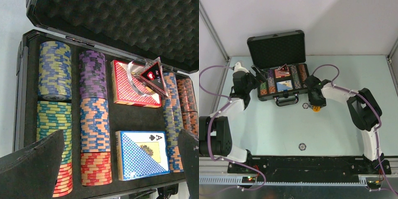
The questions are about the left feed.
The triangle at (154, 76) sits 0.186 metres from the gripper's fingertips.
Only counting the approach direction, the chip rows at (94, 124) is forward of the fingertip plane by 0.060 metres.
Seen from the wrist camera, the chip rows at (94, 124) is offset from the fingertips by 0.033 metres to the left.
